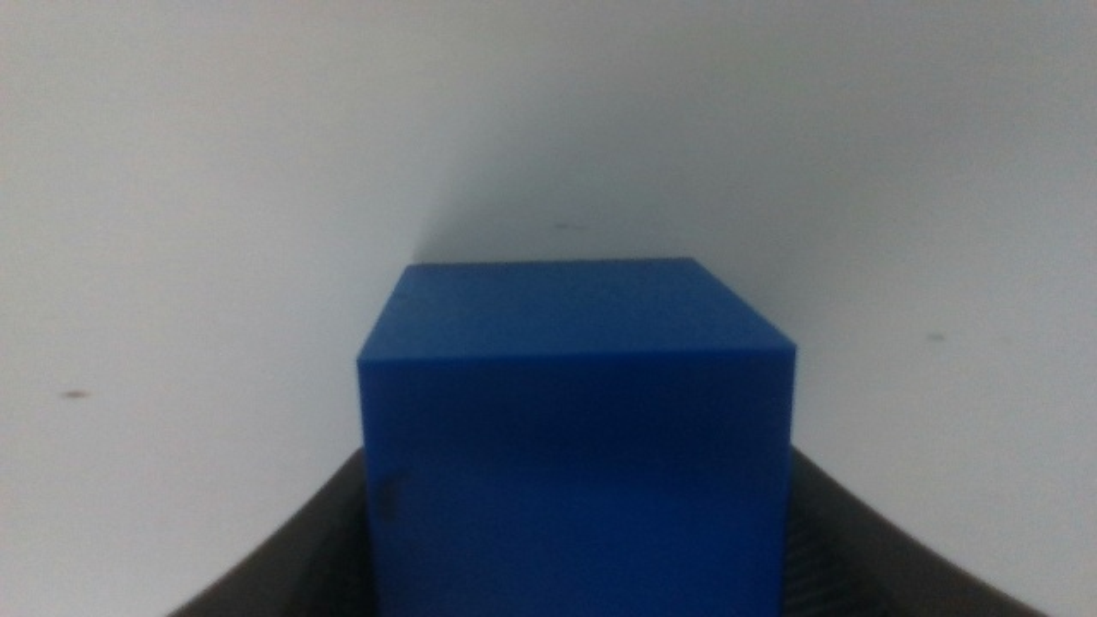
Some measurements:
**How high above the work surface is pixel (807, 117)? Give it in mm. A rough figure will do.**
0 mm

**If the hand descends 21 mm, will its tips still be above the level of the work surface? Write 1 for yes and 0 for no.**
1

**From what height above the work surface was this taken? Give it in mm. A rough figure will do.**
146 mm

